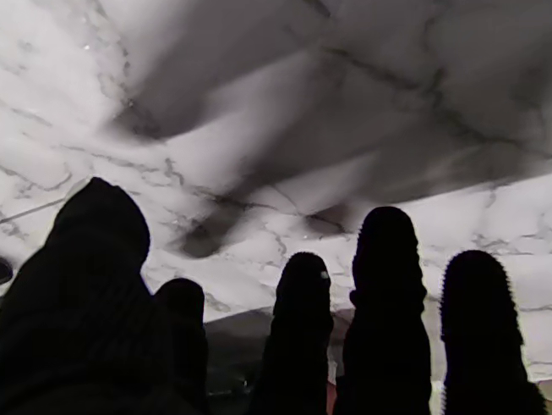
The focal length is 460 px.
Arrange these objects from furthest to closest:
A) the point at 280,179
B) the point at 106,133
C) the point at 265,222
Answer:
the point at 265,222, the point at 280,179, the point at 106,133

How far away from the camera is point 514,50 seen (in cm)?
10.7

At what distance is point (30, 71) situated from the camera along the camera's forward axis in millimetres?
106

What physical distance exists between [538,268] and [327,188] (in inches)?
4.78

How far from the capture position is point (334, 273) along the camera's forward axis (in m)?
0.208

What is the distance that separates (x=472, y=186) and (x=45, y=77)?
0.131 m

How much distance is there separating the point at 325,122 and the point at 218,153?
0.032 m

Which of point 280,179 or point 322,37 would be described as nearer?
point 322,37

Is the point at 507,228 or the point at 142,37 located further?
the point at 507,228

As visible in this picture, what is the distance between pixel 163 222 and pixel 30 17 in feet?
0.280

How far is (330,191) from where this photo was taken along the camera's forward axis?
0.153m

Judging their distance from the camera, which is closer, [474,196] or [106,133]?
[106,133]

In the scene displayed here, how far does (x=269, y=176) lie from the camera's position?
0.145m

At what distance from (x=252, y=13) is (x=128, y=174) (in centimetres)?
6.7

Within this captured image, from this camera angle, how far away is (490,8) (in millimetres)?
97

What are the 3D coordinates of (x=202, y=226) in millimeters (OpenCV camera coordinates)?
(-27, 7, 169)

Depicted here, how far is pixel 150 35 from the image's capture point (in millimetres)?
99

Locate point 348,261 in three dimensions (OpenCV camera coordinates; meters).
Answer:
(0.031, 0.023, 0.198)

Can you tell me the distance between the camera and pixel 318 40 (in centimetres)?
10.2

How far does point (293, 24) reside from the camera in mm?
99

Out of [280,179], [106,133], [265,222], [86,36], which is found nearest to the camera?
[86,36]

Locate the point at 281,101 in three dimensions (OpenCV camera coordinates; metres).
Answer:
(0.001, -0.027, 0.118)

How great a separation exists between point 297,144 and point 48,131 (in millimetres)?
69
